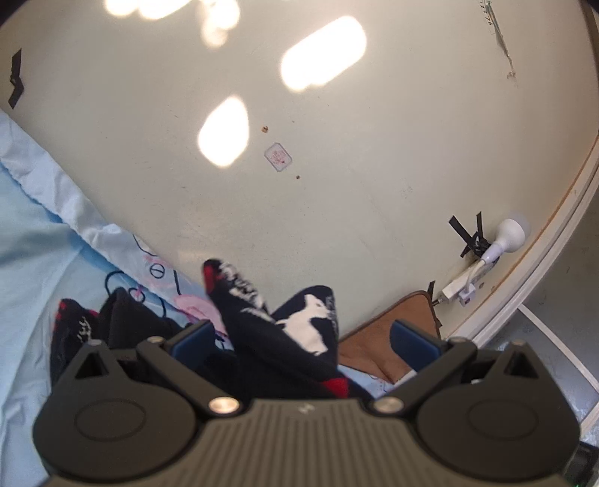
Which is the far one, the spot at (122, 89) or the spot at (252, 464)? The spot at (122, 89)
How far is the spot at (292, 279) away from the spot at (252, 464)? Round it. 40 cm
If I'm looking through this camera, how far away is the spot at (255, 477)? Round it. 4 cm
